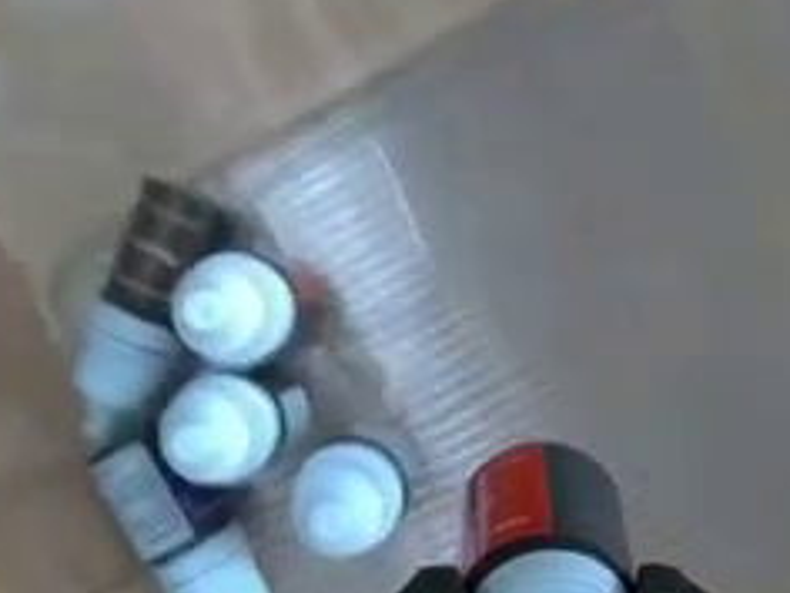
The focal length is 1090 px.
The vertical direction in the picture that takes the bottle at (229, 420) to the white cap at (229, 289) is up.
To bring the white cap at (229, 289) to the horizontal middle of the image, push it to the right.
